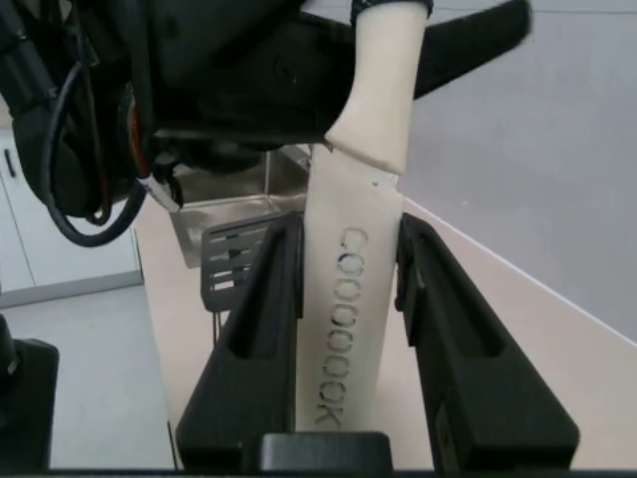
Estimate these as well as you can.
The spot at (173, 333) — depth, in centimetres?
55 centimetres
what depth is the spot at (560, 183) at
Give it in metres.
0.65 metres
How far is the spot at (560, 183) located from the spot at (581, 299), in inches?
7 inches
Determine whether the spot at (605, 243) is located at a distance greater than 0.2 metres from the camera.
yes
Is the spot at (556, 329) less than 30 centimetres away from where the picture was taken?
no
